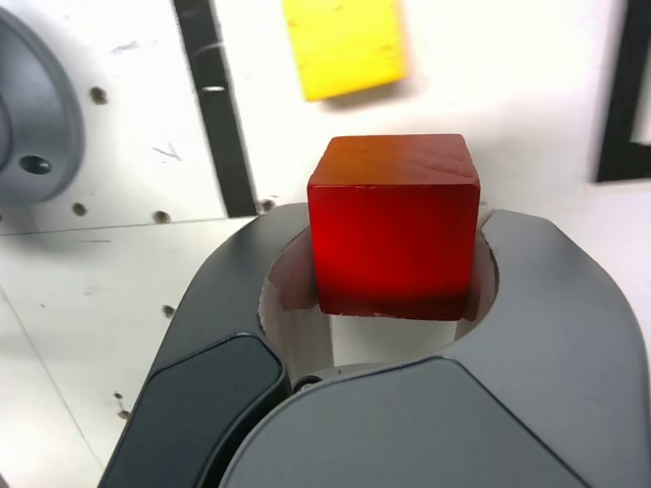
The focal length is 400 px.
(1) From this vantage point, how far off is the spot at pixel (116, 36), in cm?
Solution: roughly 18.9 cm
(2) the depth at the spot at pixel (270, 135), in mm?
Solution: roughly 202 mm
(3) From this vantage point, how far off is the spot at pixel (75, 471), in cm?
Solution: roughly 35.4 cm
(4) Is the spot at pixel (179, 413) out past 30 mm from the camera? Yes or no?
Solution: yes
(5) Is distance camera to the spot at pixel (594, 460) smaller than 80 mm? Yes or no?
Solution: yes
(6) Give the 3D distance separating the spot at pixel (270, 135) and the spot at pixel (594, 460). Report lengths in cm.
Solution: roughly 18.4 cm
